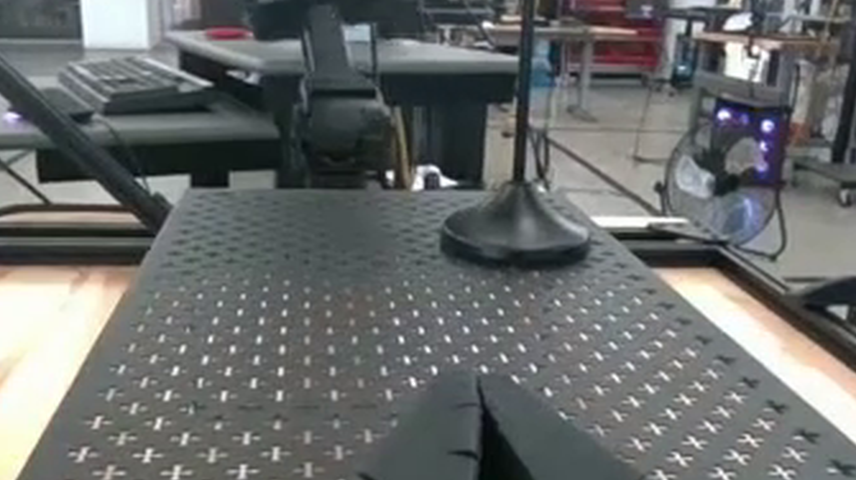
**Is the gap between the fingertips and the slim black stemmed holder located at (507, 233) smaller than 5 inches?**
No

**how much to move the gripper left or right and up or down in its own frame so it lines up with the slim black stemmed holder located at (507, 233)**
Right 1.5 inches, then down 2.4 inches

